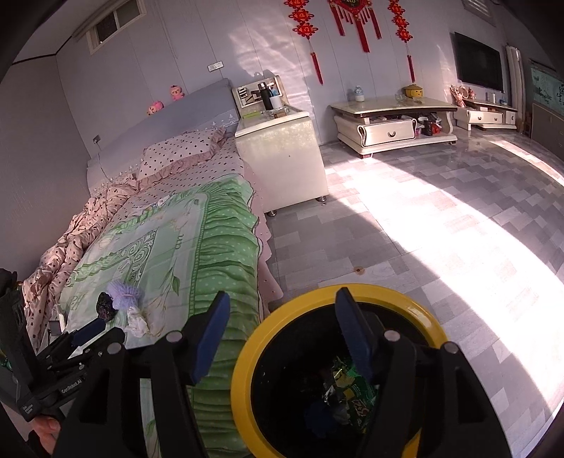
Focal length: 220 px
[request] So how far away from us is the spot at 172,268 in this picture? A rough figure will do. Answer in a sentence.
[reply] I'd say 19 inches.
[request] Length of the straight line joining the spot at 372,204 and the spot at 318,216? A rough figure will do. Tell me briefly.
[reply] Roughly 14 inches.
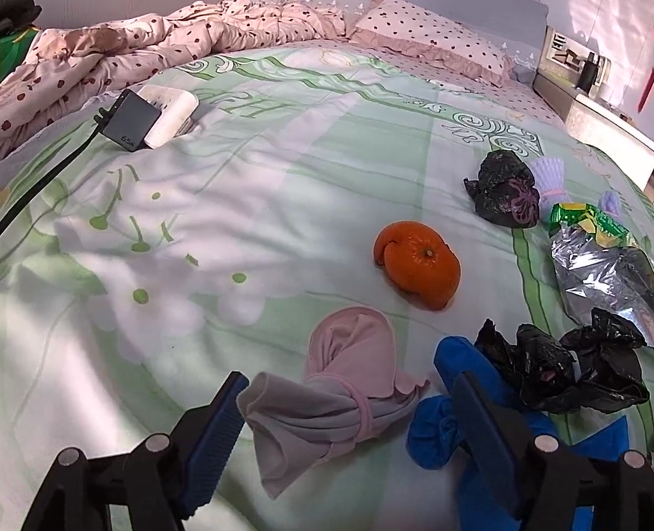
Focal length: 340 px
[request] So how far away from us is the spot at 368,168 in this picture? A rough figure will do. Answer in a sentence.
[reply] I'd say 13 inches.
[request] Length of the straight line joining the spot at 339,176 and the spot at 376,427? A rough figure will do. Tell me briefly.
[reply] Roughly 9 inches.
